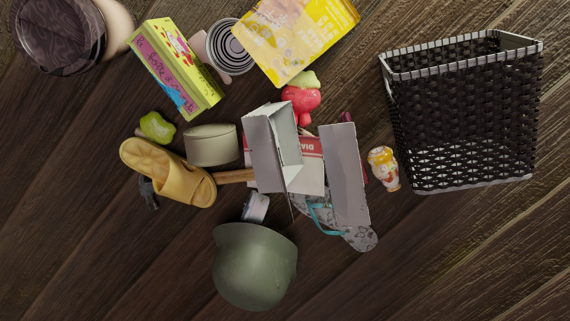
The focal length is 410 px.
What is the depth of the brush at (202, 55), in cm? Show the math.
Opposite edges: (195, 33), (227, 84)
Physical size parallel to the image plane ≈ 14.2 cm
Size in pixels = √((227 − 195)² + (84 − 33)²) = 60 px
Distance from the camera = focal length × physical size / size in pixels = 410 × 14.2 / 60 = 97.0 cm
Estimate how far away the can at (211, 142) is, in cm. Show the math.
Opposite edges: (184, 144), (238, 144)
Physical size parallel to the image plane ≈ 12.8 cm
Size in pixels = 238 − 184 = 54 px
Distance from the camera = focal length × physical size / size in pixels = 410 × 12.8 / 54 = 97.2 cm
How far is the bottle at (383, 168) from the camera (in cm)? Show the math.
Opposite edges: (376, 147), (395, 191)
Physical size parallel to the image plane ≈ 11.5 cm
Size in pixels = √((395 − 376)² + (191 − 147)²) = 48 px
Distance from the camera = focal length × physical size / size in pixels = 410 × 11.5 / 48 = 98.2 cm
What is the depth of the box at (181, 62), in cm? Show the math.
Opposite edges: (143, 22), (210, 108)
Physical size parallel to the image plane ≈ 24.5 cm
Size in pixels = √((210 − 143)² + (108 − 22)²) = 109 px
Distance from the camera = focal length × physical size / size in pixels = 410 × 24.5 / 109 = 92.2 cm
